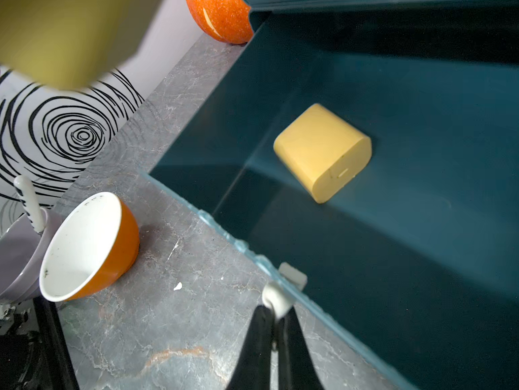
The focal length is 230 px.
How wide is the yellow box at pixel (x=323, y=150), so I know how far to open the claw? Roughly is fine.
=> 4 centimeters.
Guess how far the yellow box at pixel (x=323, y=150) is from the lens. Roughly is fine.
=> 12 centimeters.
